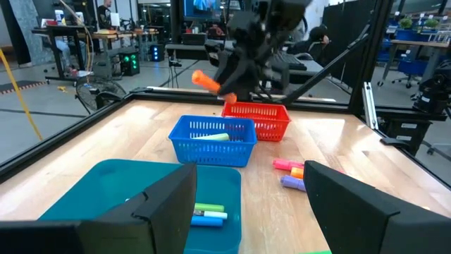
Pushing the blue marker seen at x=199, y=221 to the neon-pink plastic marker seen at x=282, y=164 moves it, in depth from the camera, farther
Best lateral move for the gripper to clear the blue marker seen at x=199, y=221: right.
The blue marker seen at x=199, y=221 is the target; the vertical direction the teal bin seen at x=118, y=178 needs to travel in the image is down.
The translation of the neon-pink plastic marker seen at x=282, y=164 that puts it where the orange marker seen at x=202, y=80 is, in camera coordinates, is 14.0 centimeters left, 14.1 centimeters up and 5.6 centimeters back.
The teal bin seen at x=118, y=178 is placed, relative to the orange marker seen at x=202, y=80, to the left in this shot.
